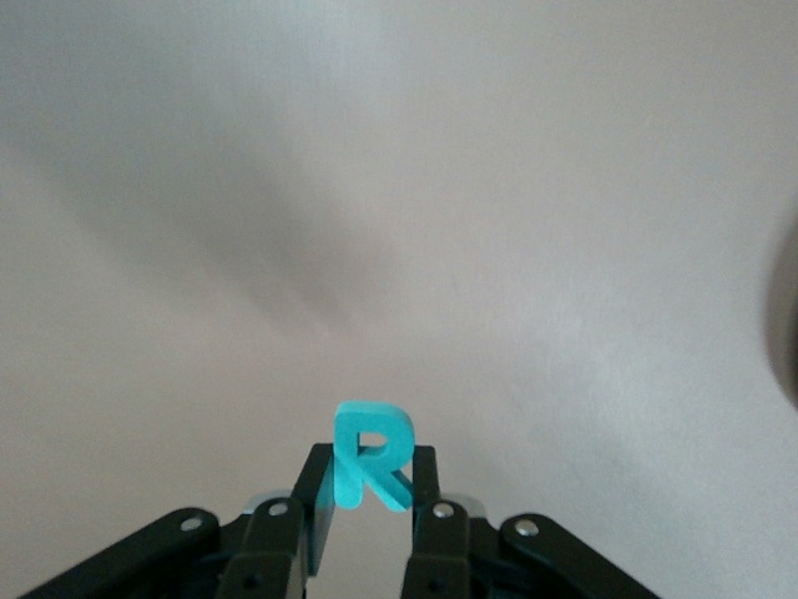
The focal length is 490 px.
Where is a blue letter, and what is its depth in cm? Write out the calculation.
Location: (375, 467)
Edge pixels: (334, 454), (410, 457)
Size in the image = √((410 - 334)² + (457 - 454)²) = 76 px
Real size ≈ 2.3 cm
Distance from the camera = focal length · real size / size in the image = 490 · 2.3 / 76 = 14.8 cm
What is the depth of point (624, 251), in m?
0.257
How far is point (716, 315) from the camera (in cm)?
26.3
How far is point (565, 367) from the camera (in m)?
0.271
